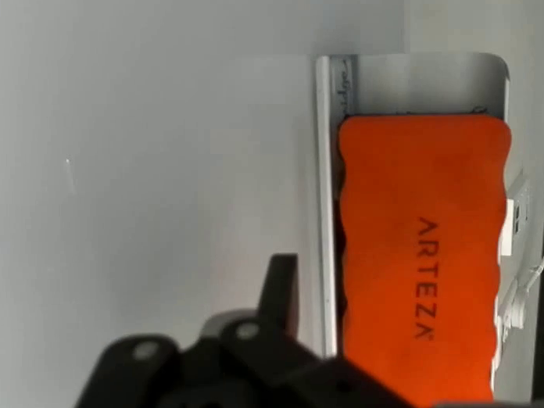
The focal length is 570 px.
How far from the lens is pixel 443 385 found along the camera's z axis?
0.668 ft

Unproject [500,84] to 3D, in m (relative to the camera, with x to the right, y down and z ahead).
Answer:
(0.081, -0.043, 0.197)

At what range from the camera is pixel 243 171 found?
0.609 ft

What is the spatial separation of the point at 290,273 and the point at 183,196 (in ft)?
0.13

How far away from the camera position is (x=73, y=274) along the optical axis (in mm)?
135

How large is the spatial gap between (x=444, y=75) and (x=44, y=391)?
165 mm

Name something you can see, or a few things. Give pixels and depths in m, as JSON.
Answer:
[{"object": "tray", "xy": [429, 81], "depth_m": 0.213}]

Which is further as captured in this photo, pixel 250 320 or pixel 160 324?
pixel 160 324

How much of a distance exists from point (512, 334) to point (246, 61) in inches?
31.76

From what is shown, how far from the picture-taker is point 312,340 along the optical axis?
0.23m

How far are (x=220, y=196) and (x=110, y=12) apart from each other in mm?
61

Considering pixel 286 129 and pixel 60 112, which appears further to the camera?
pixel 286 129

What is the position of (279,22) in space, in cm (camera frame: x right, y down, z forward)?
(0.3, -6.1, 19.6)

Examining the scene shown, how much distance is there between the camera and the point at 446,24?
38.0 cm

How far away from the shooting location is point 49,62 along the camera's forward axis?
0.414 feet

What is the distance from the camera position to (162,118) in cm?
15.4

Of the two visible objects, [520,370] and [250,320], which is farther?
[520,370]

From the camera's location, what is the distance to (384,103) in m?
0.22
